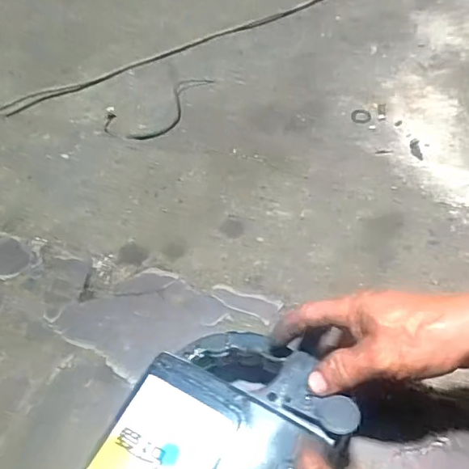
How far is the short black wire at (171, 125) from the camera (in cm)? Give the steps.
Edges: (103, 126), (215, 82)
Actual span ≈ 18.5 cm
Span in pixels = √((215 - 103)² + (126 - 82)²) = 120 px
Focal length ≈ 500 px
Depth = focal length × actual span / span in pixels = 500 × 18.5 / 120 = 77.1 cm
